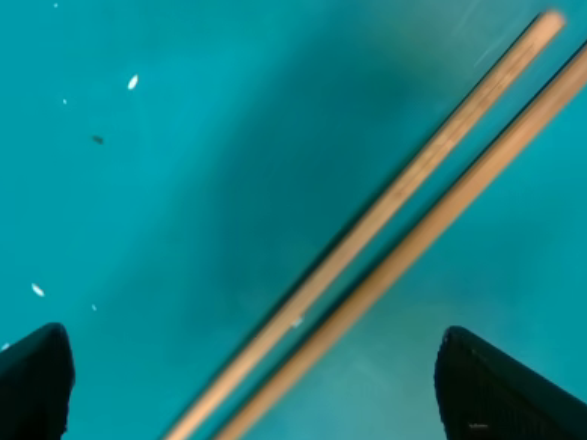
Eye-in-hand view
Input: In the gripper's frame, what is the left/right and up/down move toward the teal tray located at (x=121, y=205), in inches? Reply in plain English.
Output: The sideways and vertical offset from the gripper's axis to the teal tray located at (x=121, y=205) is 2.1 in left and 0.9 in down.
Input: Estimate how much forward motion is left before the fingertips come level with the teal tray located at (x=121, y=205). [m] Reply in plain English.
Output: The approach depth from the fingertips to the teal tray located at (x=121, y=205) is about 0.104 m.
